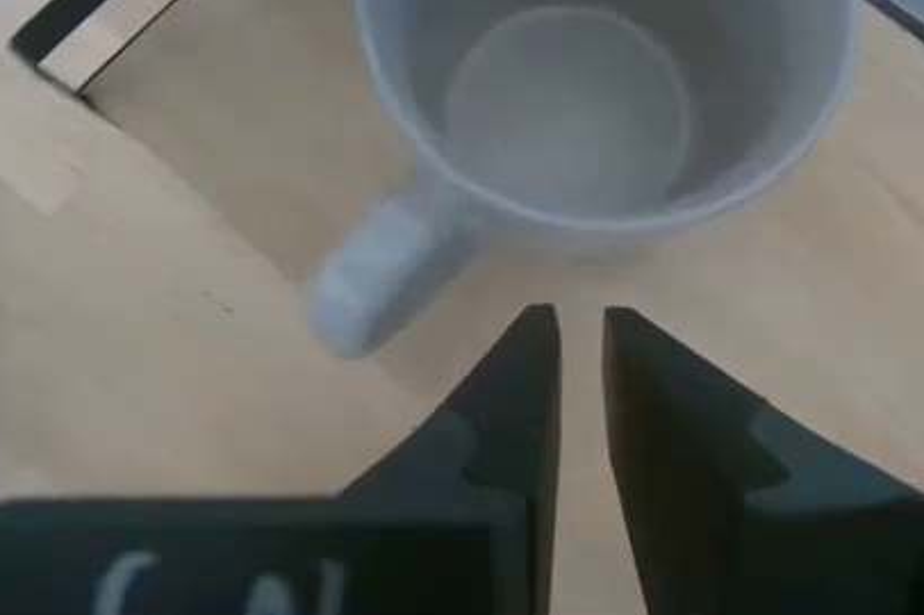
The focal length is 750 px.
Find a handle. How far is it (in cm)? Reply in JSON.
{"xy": [401, 256], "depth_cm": 14.7}
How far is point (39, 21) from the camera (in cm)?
20.7
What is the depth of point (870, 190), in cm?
23.6
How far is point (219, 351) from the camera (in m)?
0.365
